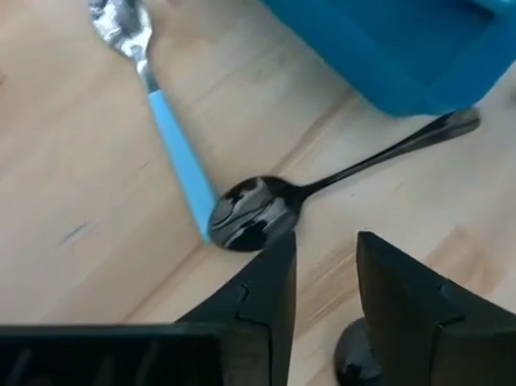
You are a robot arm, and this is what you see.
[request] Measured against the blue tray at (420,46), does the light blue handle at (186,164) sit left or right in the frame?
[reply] Left
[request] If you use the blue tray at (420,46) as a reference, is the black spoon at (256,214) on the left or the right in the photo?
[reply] Left
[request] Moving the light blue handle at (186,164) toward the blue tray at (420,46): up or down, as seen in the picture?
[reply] Up
